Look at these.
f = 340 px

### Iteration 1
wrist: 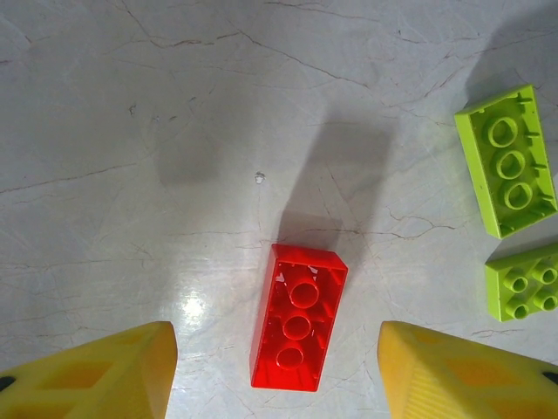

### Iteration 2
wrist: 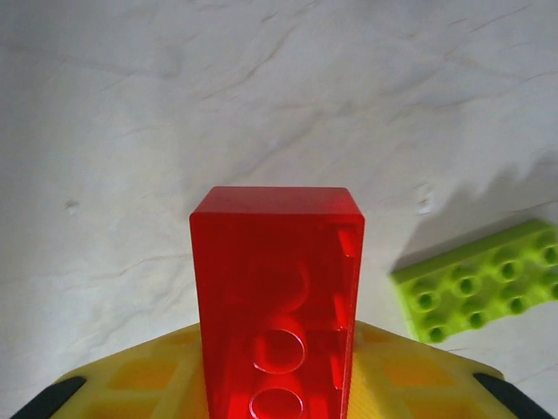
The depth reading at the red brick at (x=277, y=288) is 3 in.
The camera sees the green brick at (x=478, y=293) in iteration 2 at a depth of 5 in.
